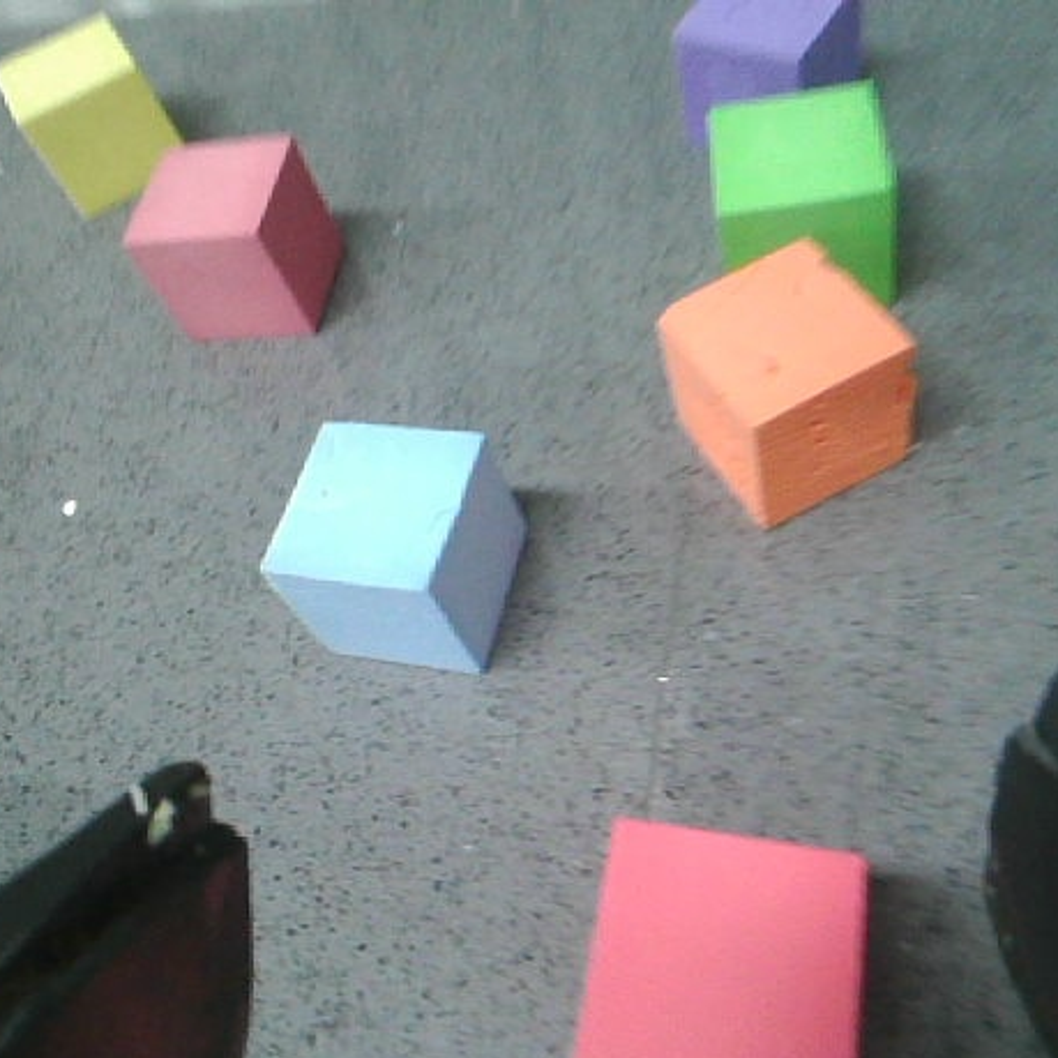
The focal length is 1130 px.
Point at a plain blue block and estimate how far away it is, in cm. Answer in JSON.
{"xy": [397, 547], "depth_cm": 35.3}
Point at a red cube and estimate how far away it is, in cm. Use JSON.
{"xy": [724, 964], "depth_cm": 26.5}
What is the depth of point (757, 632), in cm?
37.6
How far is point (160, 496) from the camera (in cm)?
46.2
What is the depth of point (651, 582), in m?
0.395
